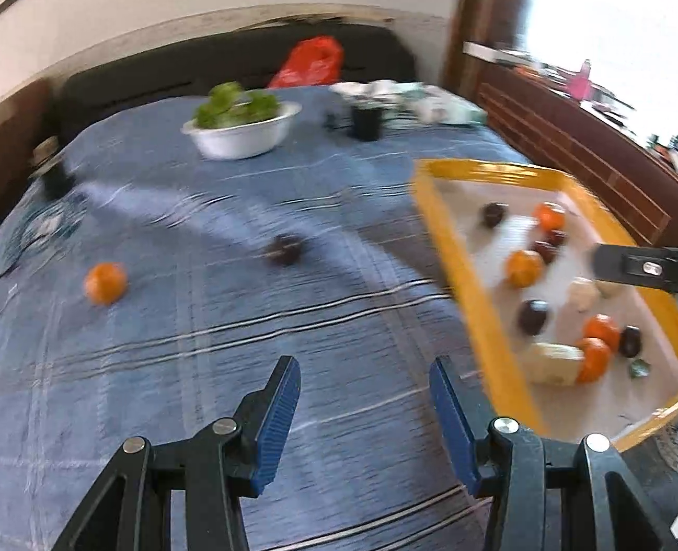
less depth (pixel [306, 325] vs pixel [265, 377]): pixel [265, 377]
the blue-checked desk at pixel [209, 345] range from camera (metres): 0.22
pixel [209, 344] depth (from camera) (metres): 0.22
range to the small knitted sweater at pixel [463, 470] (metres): not in the image
